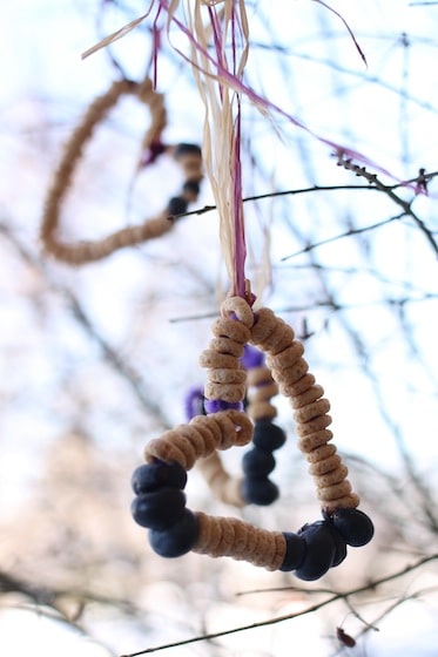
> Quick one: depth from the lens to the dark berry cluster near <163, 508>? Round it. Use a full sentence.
Relative to the camera, the dark berry cluster near <163, 508> sits at a depth of 15 inches.
